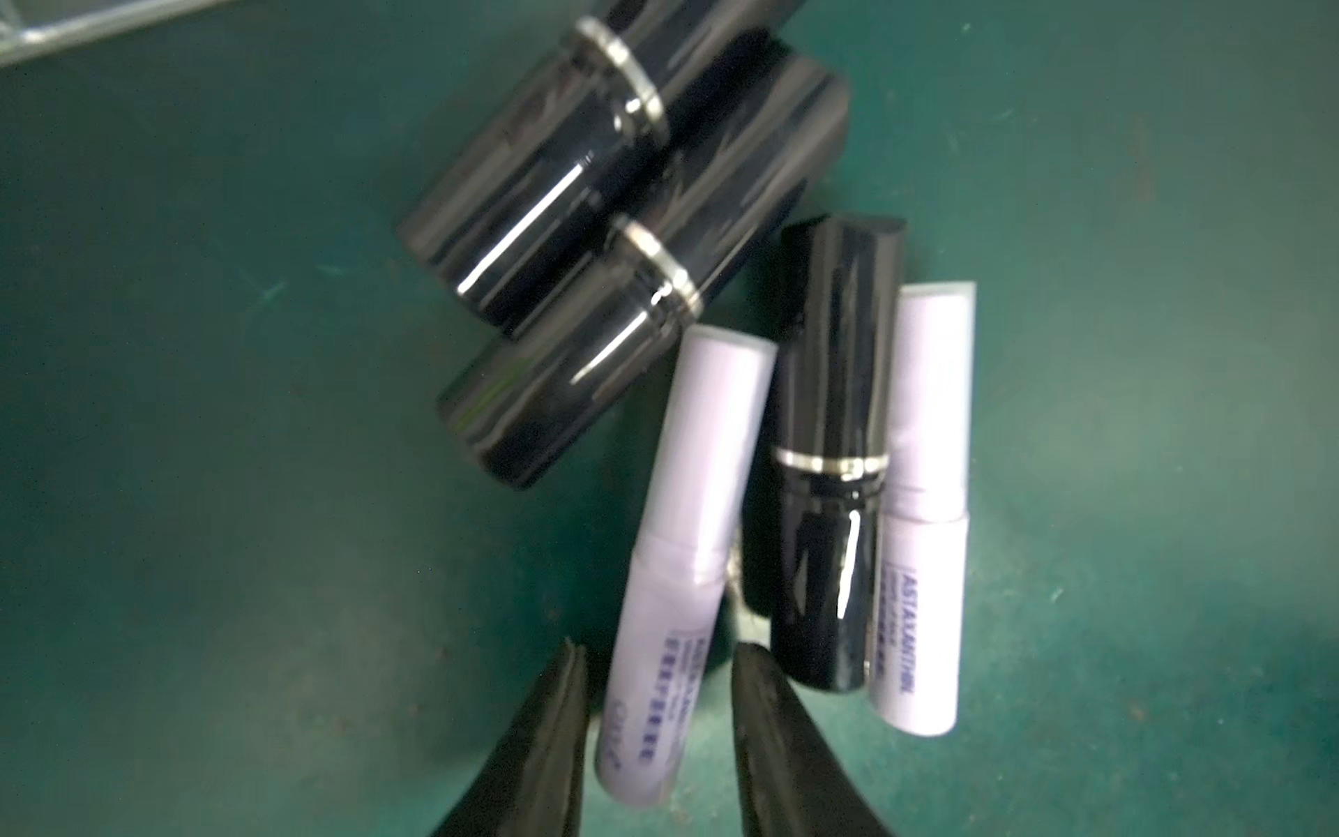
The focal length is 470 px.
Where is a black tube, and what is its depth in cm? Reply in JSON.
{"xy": [541, 381], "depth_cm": 7.0}
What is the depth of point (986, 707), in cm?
11.7
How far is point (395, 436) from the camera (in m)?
0.084
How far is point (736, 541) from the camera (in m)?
0.098
